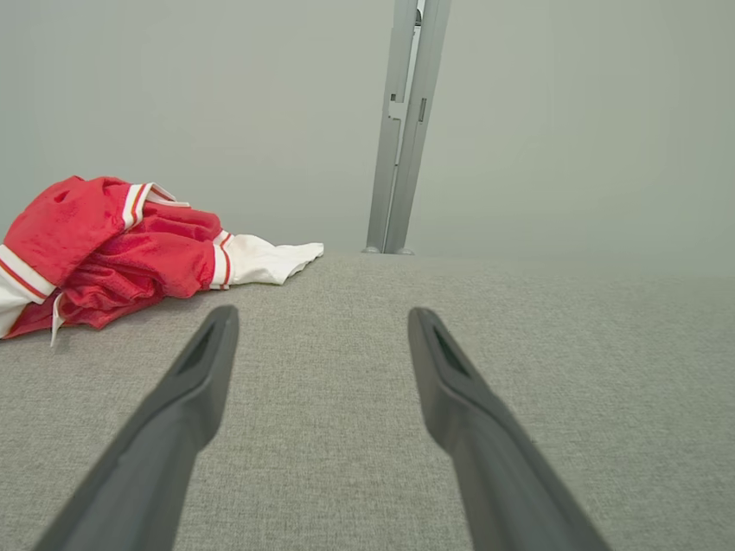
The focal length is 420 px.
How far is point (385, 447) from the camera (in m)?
0.235
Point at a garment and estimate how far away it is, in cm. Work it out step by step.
Pixel: (108, 247)
Endpoints: (95, 179), (127, 312)
Span in pixels = √((127 - 95)² + (312 - 179)²) = 137 px
True span ≈ 10.9 cm
Depth = focal length × true span / span in pixels = 420 × 10.9 / 137 = 33.4 cm
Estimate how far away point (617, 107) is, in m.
0.657
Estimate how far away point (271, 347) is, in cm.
30.4
